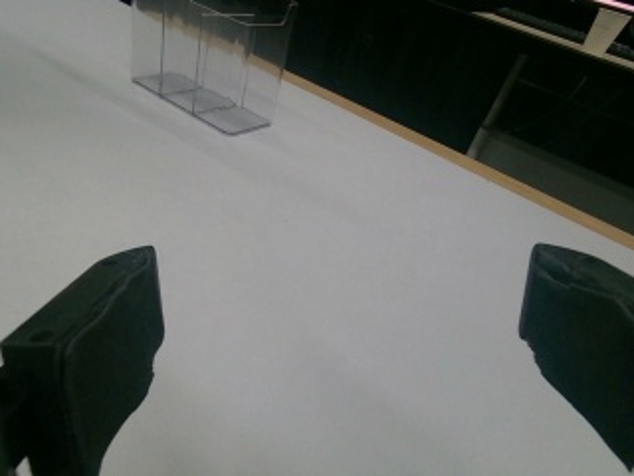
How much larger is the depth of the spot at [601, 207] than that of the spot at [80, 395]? By about 1501 mm.
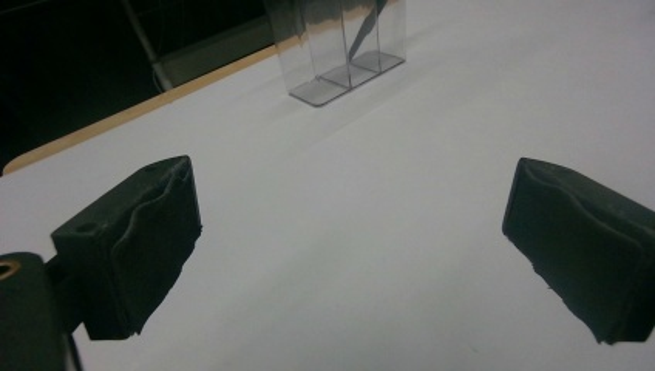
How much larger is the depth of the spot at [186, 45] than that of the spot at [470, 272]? By about 1464 mm.
